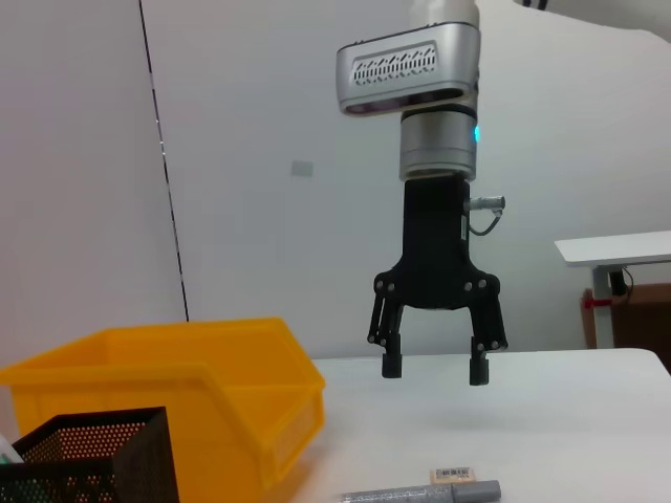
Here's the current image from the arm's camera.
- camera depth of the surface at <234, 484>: 0.4 m
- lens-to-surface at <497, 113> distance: 2.3 m
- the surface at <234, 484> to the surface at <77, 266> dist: 0.4 m
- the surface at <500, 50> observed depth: 2.3 m
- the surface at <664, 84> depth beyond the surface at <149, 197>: 1.3 m
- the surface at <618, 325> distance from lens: 2.0 m
